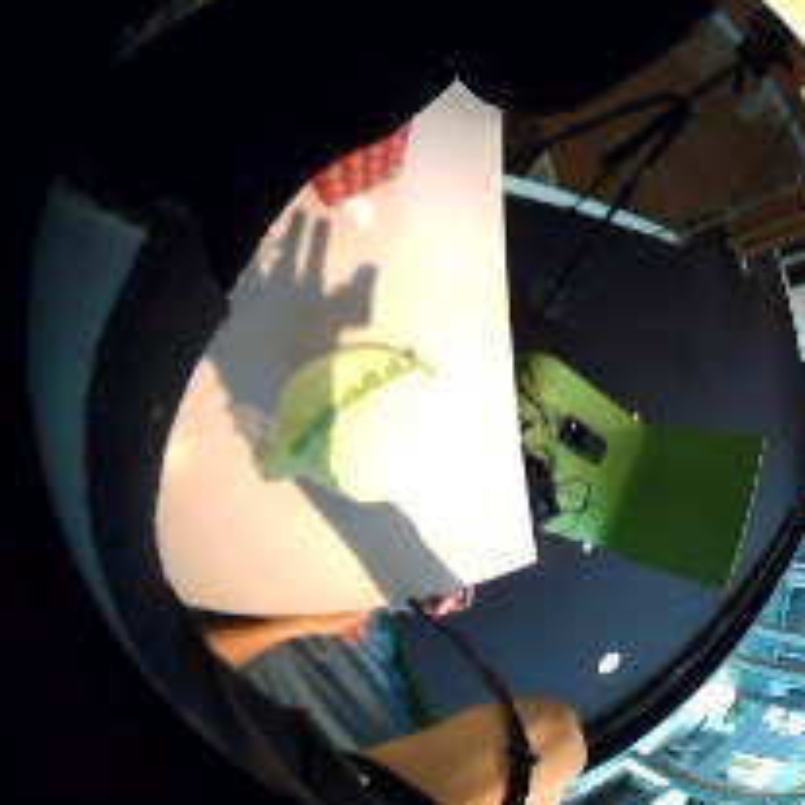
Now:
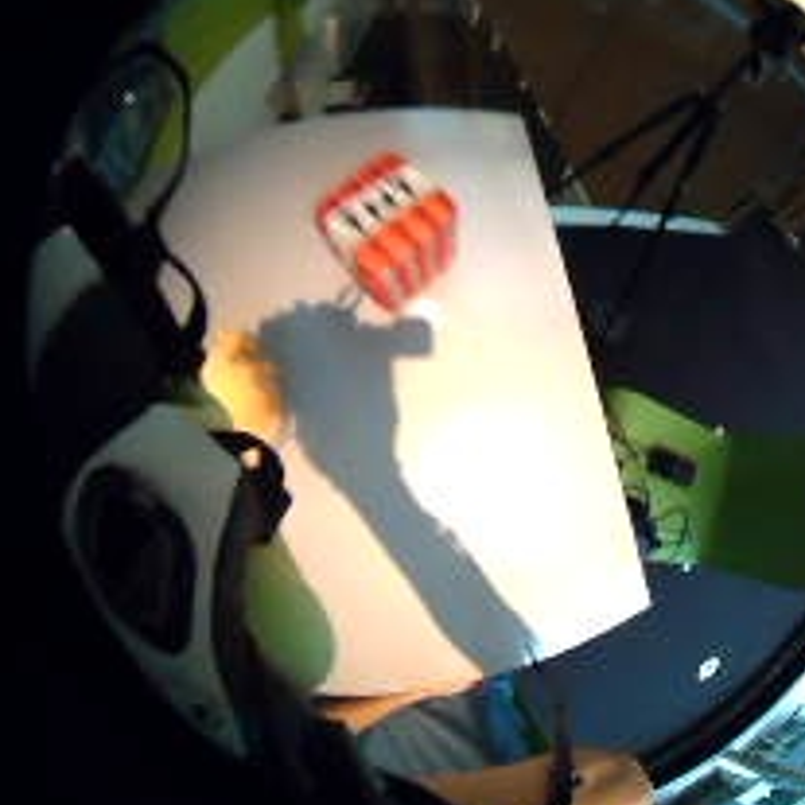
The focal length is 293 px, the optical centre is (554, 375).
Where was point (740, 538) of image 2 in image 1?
[644, 520]
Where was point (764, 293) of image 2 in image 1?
[704, 305]
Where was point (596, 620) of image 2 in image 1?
[478, 566]
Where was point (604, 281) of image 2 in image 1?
[550, 260]
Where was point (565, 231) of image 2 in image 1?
[522, 204]
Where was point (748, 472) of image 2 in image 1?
[658, 457]
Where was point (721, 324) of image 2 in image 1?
[656, 324]
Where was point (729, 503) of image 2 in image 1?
[635, 485]
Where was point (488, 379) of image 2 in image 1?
[398, 292]
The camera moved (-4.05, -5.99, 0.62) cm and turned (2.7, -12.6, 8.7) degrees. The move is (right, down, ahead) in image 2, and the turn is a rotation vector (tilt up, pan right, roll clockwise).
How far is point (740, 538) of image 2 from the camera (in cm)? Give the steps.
Match in image 1: (644, 520)
Lens distortion: too large to triangulate
Depth by eye: about 64.1 cm
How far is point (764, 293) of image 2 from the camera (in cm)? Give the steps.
Match in image 1: (704, 305)
Lens distortion: too large to triangulate
Depth by eye: about 200.2 cm
